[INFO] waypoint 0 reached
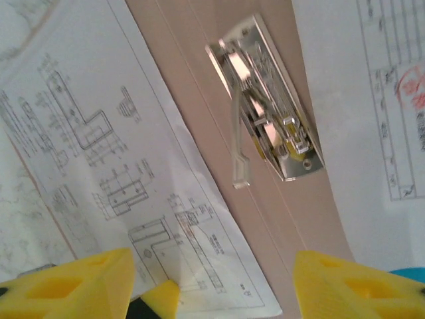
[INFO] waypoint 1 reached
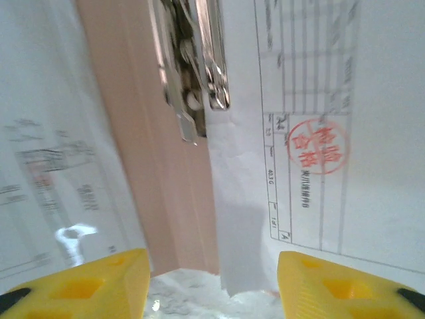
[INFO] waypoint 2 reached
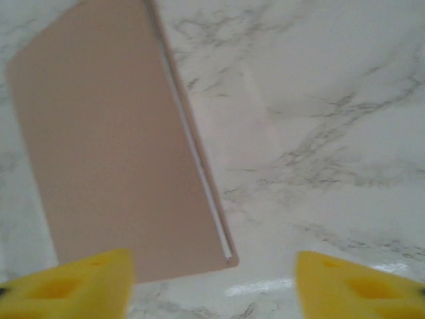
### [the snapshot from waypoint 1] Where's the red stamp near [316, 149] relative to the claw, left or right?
right

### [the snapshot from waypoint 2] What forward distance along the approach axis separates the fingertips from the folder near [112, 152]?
around 0.204 m

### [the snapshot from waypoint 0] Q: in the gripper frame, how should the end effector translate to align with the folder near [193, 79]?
left: 0.015 m / up: 0.048 m

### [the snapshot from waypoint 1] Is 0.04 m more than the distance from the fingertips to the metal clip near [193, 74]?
no

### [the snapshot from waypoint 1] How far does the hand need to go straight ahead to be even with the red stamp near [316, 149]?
around 0.032 m

